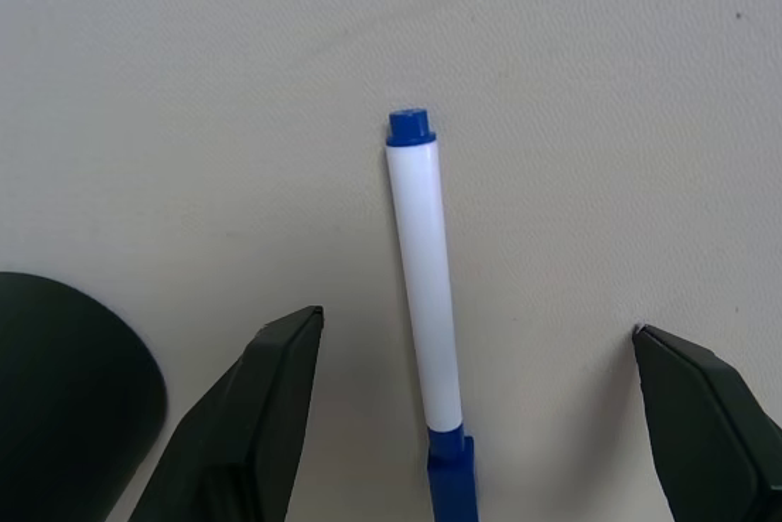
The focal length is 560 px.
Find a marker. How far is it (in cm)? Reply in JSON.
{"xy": [432, 296], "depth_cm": 12.7}
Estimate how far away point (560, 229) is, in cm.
11.9
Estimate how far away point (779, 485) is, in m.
0.076
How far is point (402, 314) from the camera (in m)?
0.131
